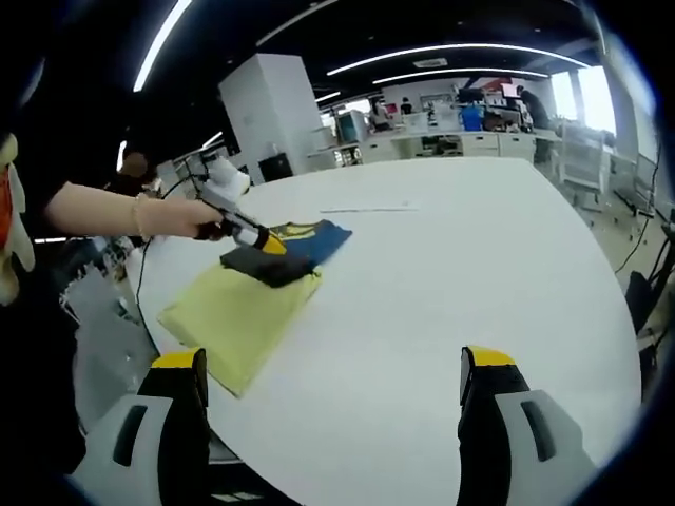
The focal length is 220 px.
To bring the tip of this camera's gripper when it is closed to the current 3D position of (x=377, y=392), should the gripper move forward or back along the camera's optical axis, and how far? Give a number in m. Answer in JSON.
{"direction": "forward", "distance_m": 0.061}

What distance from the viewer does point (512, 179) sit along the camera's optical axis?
504mm

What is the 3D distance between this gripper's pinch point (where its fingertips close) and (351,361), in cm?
12.4

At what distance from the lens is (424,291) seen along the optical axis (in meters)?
0.287

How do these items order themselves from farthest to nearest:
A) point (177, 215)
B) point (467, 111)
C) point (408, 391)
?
point (467, 111) > point (177, 215) > point (408, 391)

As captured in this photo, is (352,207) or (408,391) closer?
(408,391)

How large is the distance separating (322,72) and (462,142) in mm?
4286

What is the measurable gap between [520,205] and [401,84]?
699.1 cm

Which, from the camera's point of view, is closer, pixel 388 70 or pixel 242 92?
pixel 242 92

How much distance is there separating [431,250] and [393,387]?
0.244 metres

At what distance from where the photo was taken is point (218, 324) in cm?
34.6

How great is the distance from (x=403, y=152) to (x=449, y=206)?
2507 millimetres

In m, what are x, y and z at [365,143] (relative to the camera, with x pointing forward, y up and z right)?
(2.288, 1.239, 0.359)

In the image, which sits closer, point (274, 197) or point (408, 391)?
point (408, 391)

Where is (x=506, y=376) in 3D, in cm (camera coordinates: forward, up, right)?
(6.1, -5.2, 7.3)

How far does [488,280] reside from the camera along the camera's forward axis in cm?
25.6

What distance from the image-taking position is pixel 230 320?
34.5 cm

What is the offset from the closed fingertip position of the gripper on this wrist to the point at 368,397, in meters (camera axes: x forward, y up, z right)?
(0.059, -0.087, 0.023)

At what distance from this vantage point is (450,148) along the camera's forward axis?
3816 mm

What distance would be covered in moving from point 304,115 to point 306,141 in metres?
0.462

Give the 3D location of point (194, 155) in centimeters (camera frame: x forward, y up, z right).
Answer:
(508.5, 283.7, -400.1)

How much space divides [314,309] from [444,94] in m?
7.091

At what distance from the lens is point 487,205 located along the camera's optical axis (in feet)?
1.399

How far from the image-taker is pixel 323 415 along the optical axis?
18.1cm

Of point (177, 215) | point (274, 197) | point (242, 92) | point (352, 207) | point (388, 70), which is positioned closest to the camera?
point (177, 215)

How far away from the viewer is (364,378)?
207 millimetres

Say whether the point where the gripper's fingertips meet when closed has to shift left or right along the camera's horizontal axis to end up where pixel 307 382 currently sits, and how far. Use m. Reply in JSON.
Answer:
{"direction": "left", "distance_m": 0.041}
